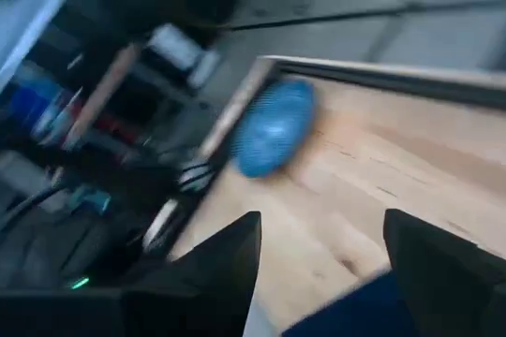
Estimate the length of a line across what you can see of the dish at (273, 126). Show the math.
Actual size ≈ 21.6 cm
Opposite edges: (241, 173), (306, 82)
Size in pixels = √((306 − 241)² + (173 − 82)²) = 112 px
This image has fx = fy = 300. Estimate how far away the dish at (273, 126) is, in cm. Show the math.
Depth = focal length × actual size ÷ size in pixels = 300 × 21.6 ÷ 112 = 57.9 cm
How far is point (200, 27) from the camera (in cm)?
380.8
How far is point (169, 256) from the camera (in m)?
0.683
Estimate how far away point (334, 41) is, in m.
2.132
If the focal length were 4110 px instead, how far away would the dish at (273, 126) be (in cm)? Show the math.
Depth = focal length × actual size ÷ size in pixels = 4110 × 21.6 ÷ 112 = 792.6 cm
